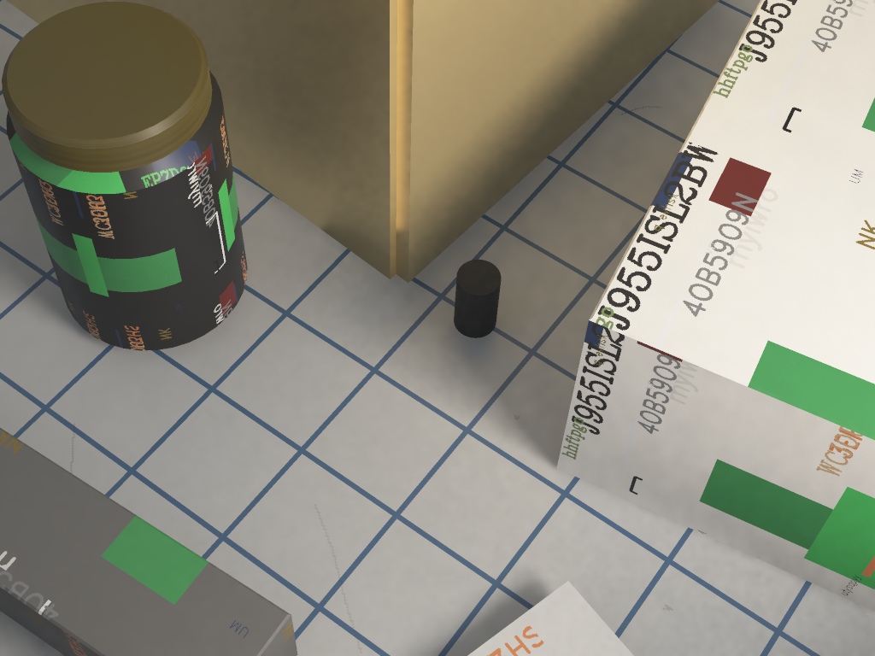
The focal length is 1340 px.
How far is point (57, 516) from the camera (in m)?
0.424
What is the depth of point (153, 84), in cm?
41.9
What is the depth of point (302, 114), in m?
0.486
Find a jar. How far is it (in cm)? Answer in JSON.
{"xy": [128, 172], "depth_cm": 42.0}
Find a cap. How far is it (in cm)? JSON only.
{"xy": [477, 298], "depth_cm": 48.7}
